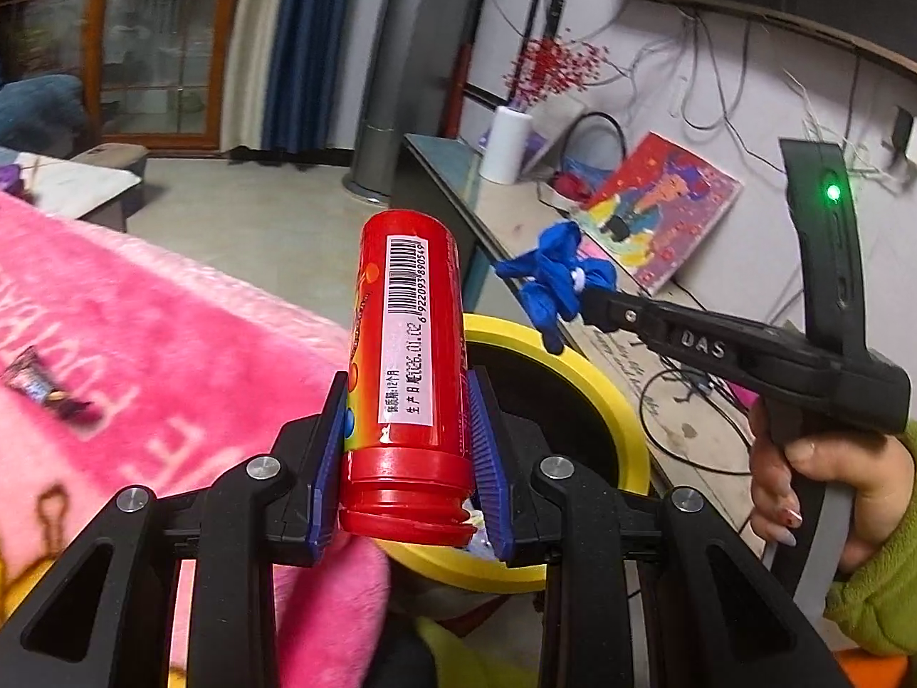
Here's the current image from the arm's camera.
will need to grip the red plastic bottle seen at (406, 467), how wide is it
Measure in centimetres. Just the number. 2.8
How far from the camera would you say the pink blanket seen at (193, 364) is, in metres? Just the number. 0.250
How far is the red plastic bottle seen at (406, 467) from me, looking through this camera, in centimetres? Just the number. 8.6
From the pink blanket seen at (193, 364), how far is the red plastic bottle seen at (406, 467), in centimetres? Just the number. 21.2
